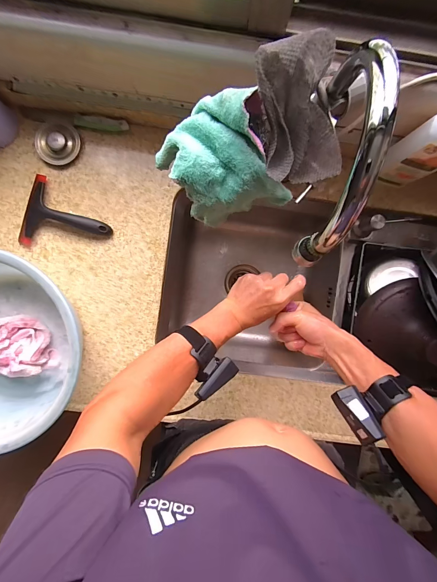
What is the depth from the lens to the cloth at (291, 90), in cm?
30.4
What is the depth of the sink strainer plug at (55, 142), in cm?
54.4
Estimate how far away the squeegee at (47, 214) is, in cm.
54.9
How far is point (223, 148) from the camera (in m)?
0.30
